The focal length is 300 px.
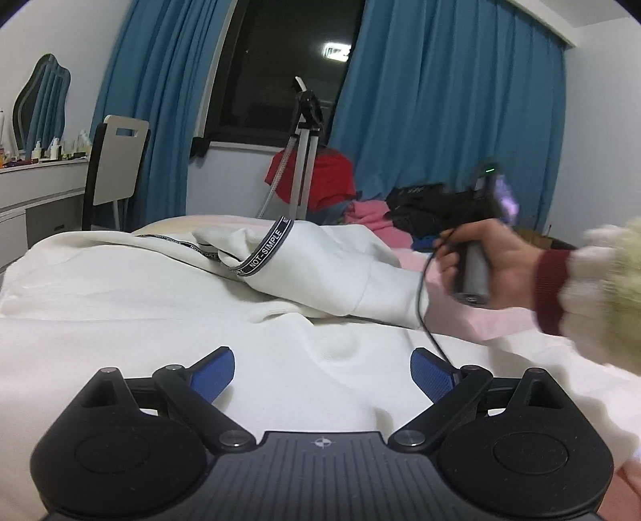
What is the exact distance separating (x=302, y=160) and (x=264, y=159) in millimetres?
648

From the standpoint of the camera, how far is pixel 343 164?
1.307m

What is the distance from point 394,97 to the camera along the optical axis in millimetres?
1476

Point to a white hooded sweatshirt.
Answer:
(140, 297)

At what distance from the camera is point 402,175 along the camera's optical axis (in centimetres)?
165.3

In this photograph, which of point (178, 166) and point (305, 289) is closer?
point (305, 289)

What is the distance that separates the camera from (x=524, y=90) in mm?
1417

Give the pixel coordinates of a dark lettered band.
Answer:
(267, 251)

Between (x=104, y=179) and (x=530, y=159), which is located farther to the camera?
(x=530, y=159)

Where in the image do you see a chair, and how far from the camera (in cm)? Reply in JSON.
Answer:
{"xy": [116, 164], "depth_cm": 97.6}

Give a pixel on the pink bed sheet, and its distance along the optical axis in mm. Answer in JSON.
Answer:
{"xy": [481, 321], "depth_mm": 427}

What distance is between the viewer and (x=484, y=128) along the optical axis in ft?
5.051

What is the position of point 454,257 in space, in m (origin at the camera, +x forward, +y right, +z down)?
(0.320, 0.147, -0.025)

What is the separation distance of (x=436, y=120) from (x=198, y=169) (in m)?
1.467

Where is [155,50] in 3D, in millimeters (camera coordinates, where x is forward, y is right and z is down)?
(1223, -1045, -1418)

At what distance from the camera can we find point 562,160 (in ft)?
5.163

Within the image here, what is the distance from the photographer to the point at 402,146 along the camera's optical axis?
1.561 m

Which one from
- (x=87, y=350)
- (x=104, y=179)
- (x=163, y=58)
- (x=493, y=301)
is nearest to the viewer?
(x=87, y=350)

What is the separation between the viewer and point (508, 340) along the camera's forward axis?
37.7 cm

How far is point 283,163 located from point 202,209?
78.2 centimetres

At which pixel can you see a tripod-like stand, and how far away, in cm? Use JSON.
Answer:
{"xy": [303, 160], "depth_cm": 109.8}

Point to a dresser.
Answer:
[36,192]

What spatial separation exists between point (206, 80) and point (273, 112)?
470mm
